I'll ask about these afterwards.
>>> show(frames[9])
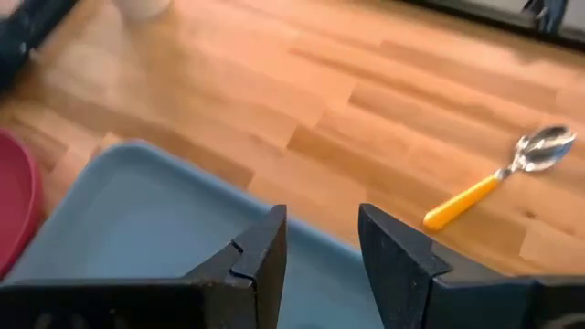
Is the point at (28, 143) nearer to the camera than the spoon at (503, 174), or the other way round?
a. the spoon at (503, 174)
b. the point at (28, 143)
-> a
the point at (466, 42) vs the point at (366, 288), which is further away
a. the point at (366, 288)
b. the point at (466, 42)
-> b
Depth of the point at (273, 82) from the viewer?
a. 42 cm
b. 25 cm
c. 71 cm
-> a
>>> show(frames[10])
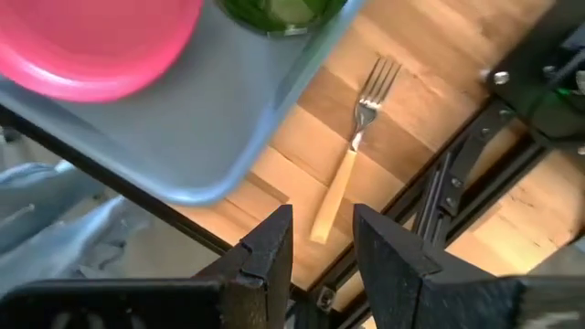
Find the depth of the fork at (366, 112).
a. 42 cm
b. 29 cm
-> b
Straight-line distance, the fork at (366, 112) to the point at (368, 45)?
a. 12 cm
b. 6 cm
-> b
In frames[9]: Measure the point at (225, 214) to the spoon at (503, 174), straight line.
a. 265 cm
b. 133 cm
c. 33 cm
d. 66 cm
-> c
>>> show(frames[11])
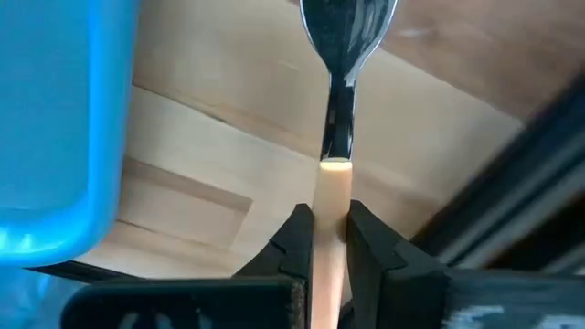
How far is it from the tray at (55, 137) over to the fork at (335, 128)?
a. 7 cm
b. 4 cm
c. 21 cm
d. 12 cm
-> d
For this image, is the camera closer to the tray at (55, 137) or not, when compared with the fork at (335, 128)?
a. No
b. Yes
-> a
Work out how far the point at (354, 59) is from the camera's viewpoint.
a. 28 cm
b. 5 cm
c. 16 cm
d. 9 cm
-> d
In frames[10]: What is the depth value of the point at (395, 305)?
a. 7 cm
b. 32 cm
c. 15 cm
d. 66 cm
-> a
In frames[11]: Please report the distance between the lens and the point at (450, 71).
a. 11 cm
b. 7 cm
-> a
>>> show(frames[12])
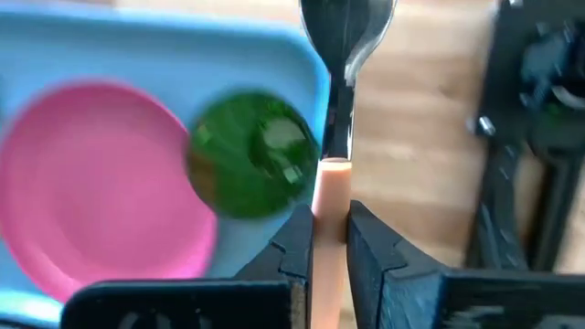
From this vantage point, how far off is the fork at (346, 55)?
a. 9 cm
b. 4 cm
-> a
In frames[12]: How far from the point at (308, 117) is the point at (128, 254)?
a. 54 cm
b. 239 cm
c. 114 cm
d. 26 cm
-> d
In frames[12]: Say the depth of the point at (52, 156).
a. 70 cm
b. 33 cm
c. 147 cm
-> b
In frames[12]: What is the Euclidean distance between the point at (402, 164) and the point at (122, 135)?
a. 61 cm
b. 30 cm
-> b
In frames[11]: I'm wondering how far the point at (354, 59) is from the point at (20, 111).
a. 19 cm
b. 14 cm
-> b
